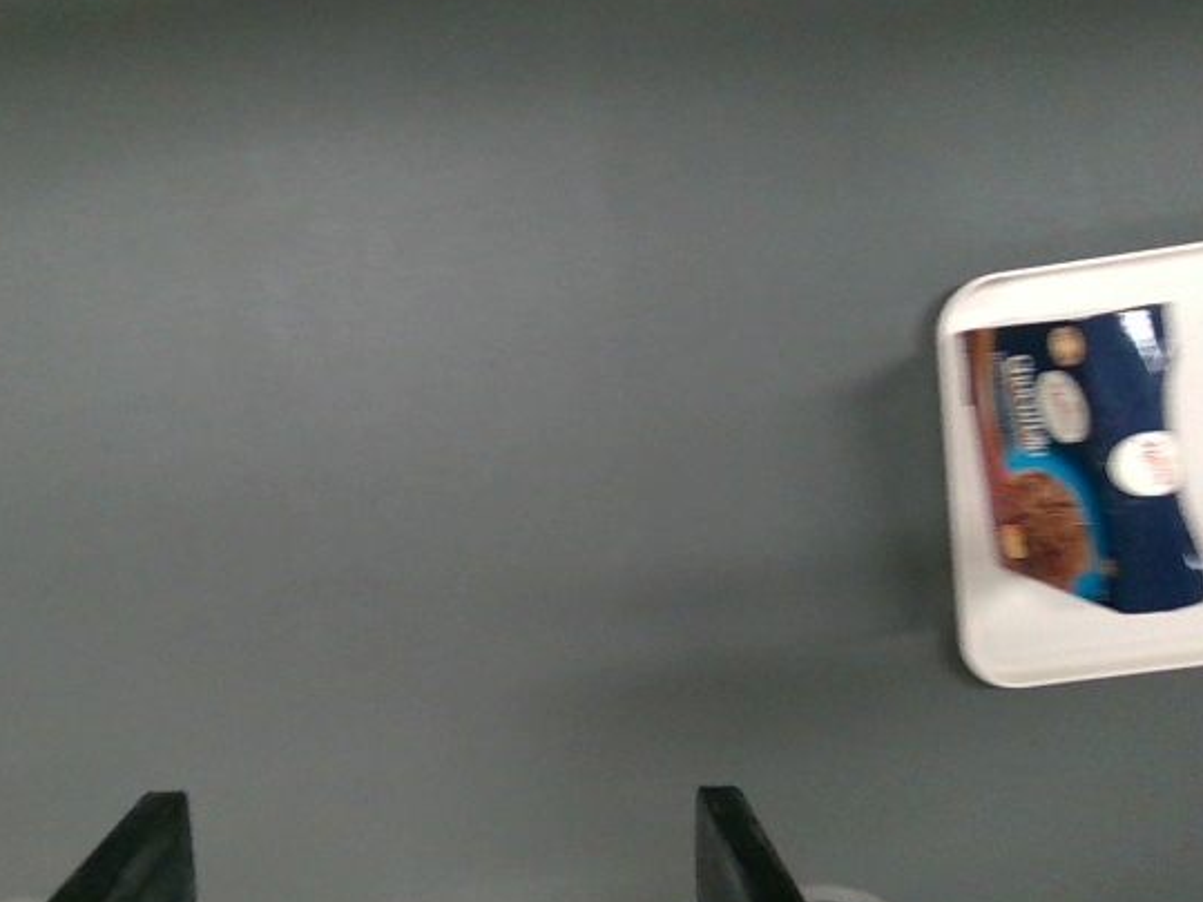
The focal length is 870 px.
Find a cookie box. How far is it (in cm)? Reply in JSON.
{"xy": [1085, 456], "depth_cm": 44.2}
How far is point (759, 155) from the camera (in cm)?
53.5
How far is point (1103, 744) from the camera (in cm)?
58.7
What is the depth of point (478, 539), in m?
0.578
